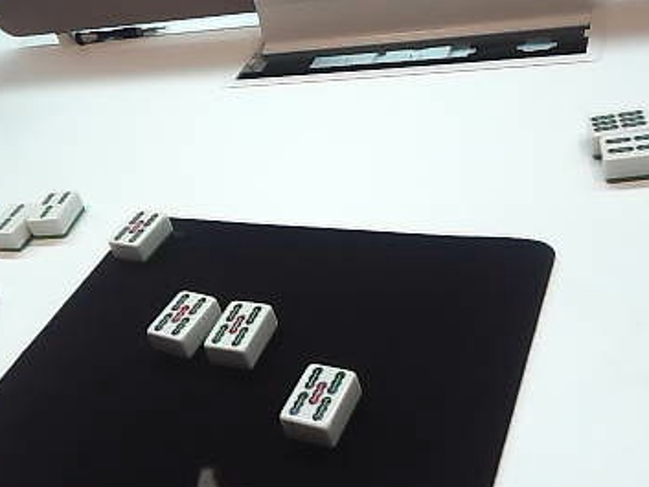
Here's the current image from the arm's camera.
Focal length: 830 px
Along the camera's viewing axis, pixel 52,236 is 75.7 cm out.
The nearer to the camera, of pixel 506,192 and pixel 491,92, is pixel 506,192.
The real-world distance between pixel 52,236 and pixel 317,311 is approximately 29.9 cm.
